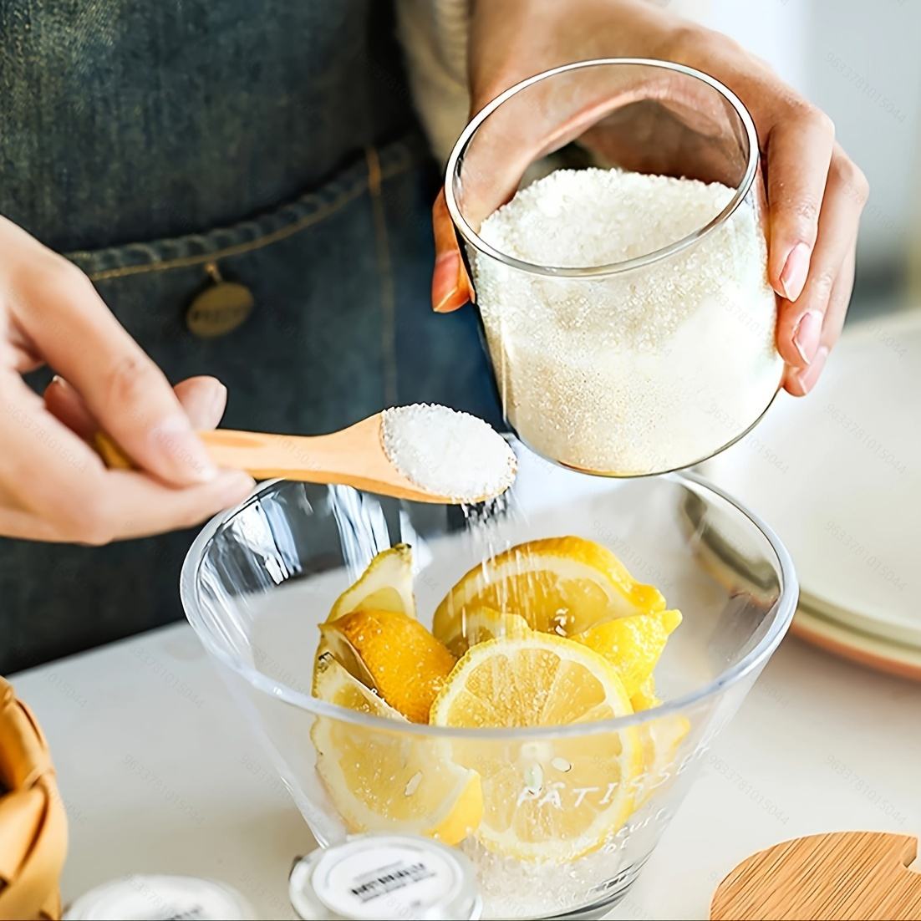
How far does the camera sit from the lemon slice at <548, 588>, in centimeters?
59.4 cm
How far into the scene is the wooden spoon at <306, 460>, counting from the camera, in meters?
0.544 m
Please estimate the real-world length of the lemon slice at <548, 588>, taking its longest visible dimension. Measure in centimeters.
6.3 cm
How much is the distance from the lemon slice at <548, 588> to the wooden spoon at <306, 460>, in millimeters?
93 mm
